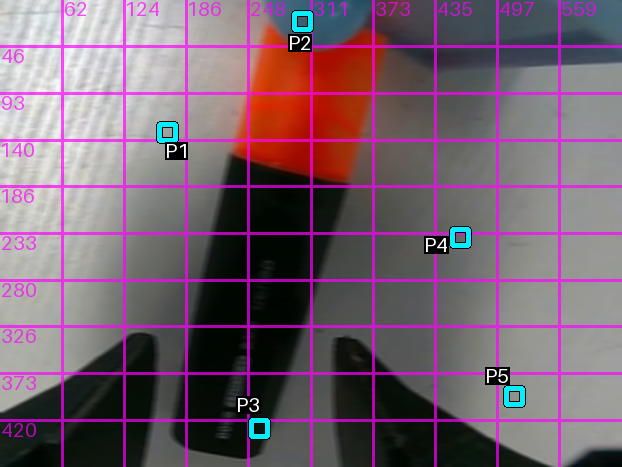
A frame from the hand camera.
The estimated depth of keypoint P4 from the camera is 0.165 metres.
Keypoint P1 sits 0.147 metres from the camera.
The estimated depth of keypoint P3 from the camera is 0.156 metres.
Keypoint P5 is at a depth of 0.177 metres.
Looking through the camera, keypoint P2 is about 0.110 metres away.
